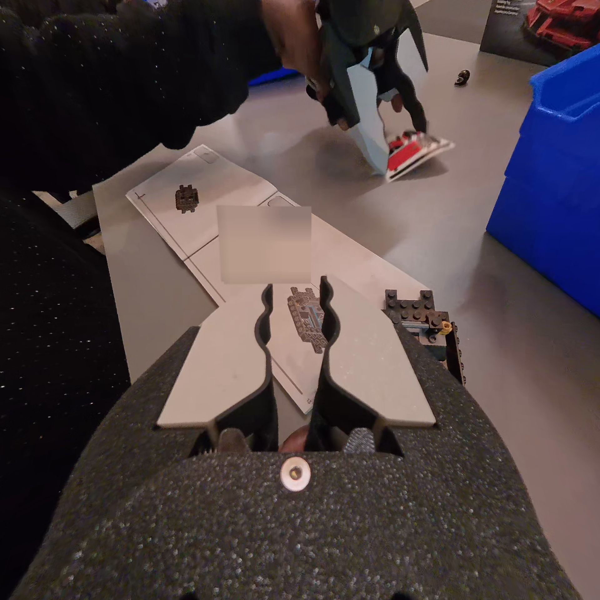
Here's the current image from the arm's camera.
[request] Compared to point [499, 529], how much farther from the lens is point [158, 267]?
[a] 216.8 cm
[b] 100.9 cm
[c] 46.9 cm
[d] 21.8 cm
[reply] d
[request] distance from camera to point [458, 117]?
[a] 28.3 cm
[b] 42.0 cm
[reply] a
[request] Let me know the depth of point [351, 228].
[a] 14.3 cm
[b] 23.7 cm
[reply] b
[request] Depth of point [344, 105] from the viewer?
[a] 11.9 cm
[b] 22.0 cm
[c] 40.5 cm
[d] 74.7 cm
[reply] b
[request] please estimate depth for point [251, 60]
[a] 15.2 cm
[b] 42.5 cm
[c] 25.4 cm
[reply] c
[request] Report the point-to-point distance between point [499, 529] and point [158, 267].
[a] 7.2 cm
[b] 14.6 cm
[c] 29.5 cm
[d] 3.5 cm
[reply] c
